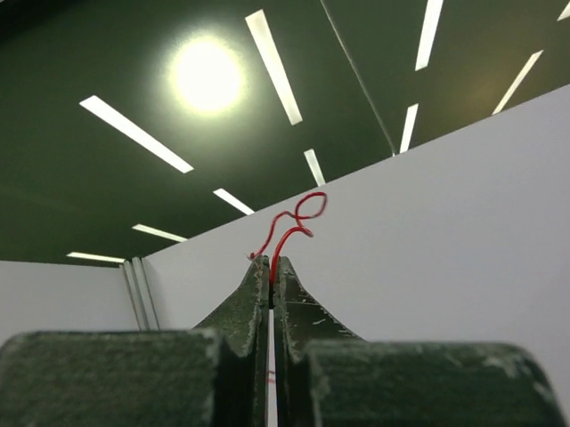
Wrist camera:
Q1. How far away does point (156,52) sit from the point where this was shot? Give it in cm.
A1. About 80.0 centimetres.

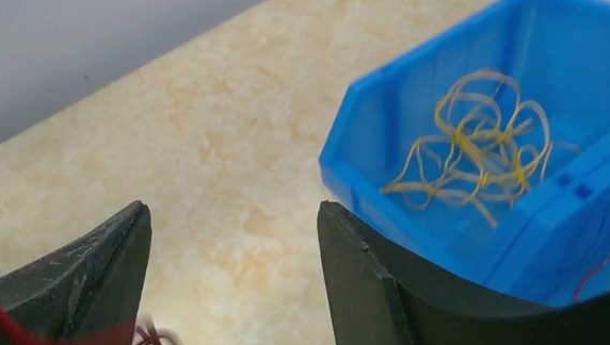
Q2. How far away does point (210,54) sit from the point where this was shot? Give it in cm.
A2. About 59.9 centimetres.

